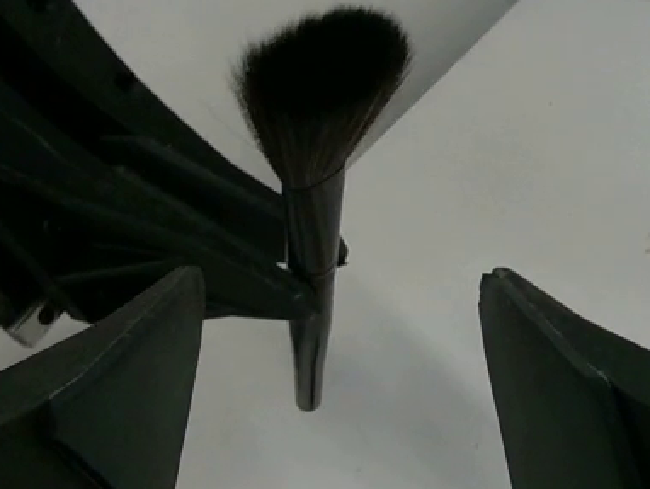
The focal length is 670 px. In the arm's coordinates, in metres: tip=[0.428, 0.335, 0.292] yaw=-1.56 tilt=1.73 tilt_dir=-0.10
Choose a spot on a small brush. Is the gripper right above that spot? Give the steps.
Small brush: at (313, 84)
Going straight down, the gripper lands: below the picture
Gap right in the picture ≈ 0.022 m
Gap up in the picture ≈ 0.006 m
Picture right, in the arm's axes = (cos(yaw), sin(yaw)) = (cos(-1.56), sin(-1.56)) = (0.011, -1.000)
Picture up, in the arm's axes = (-sin(yaw), cos(yaw)) = (1.000, 0.011)
Move = gap right × picture right + gap up × picture up = 0.022 × (0.011, -1.000) + 0.006 × (1.000, 0.011) = (0.006, -0.022) m
Goal = tip + move = (0.428, 0.335) + (0.006, -0.022) = (0.434, 0.313) m
Distance to move = √(0.006² + (-0.022)²) = 0.023 m
Lined up (within 0.02 m)? 0.023 ≥ 0.02, so no
